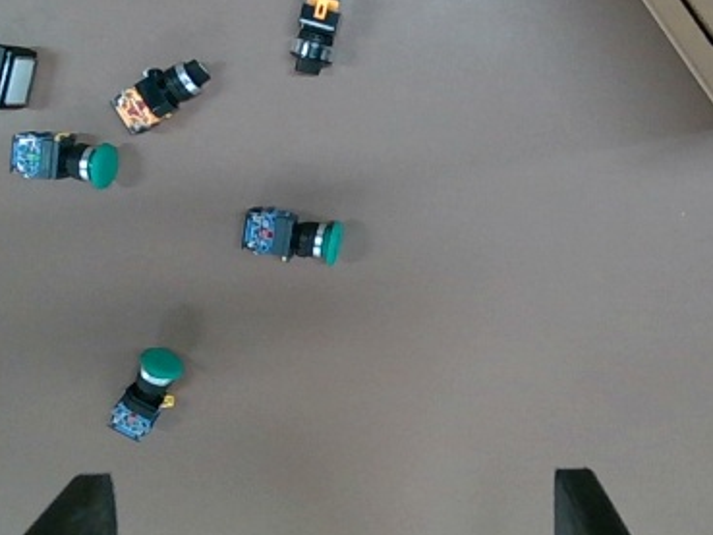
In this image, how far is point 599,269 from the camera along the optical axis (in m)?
0.636

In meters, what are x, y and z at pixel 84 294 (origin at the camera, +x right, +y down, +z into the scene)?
(-0.241, 0.023, 0.674)

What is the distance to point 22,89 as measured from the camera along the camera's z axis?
0.615 m

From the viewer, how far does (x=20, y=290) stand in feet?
2.220

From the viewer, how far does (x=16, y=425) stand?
2.339 feet

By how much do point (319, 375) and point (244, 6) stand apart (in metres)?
0.324

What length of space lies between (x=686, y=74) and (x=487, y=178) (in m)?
0.182

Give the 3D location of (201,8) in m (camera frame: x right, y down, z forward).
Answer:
(-0.126, -0.211, 0.600)

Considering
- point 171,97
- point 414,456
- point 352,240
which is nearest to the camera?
point 171,97

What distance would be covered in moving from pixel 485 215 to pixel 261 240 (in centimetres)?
18.9

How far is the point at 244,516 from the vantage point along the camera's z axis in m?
0.723

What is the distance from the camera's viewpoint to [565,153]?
0.611m

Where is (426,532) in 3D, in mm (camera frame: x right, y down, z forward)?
(66, 246, 714)

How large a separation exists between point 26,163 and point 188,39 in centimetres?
16.6

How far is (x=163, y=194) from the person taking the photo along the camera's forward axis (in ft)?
2.114

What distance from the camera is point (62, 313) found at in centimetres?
68.0

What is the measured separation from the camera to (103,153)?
0.617 m

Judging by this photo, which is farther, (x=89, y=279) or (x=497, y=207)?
(x=89, y=279)

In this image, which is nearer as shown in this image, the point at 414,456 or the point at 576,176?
the point at 576,176

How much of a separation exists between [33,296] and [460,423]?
0.398m

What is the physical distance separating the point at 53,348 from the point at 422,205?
0.356m

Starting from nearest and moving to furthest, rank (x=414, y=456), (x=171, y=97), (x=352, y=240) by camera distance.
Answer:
(x=171, y=97), (x=352, y=240), (x=414, y=456)

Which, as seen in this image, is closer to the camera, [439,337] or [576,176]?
[576,176]
